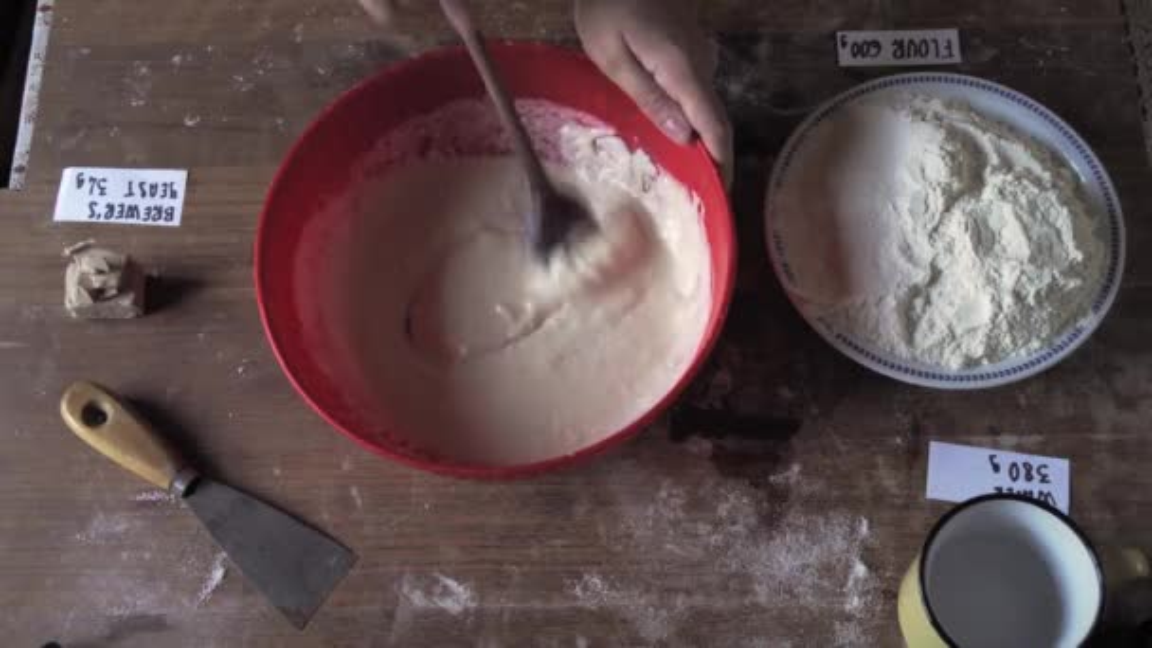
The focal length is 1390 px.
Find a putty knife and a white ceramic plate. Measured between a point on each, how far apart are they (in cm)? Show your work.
Putty knife: pixel (216, 504), depth ≈ 84.6 cm
White ceramic plate: pixel (1020, 122), depth ≈ 88.8 cm
Gap across the image ≈ 55.8 cm
Depth gap = 88.8 - 84.6 = 4.2 cm
Distance = √(gap across the image² + depth gap²) = √(55.8² + 4.2²) = 56.0 cm
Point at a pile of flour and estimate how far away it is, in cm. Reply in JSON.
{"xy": [936, 232], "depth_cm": 84.0}
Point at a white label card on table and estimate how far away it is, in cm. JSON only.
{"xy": [995, 474], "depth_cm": 83.9}
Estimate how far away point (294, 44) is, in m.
0.969
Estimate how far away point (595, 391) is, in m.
0.858
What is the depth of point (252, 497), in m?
0.850
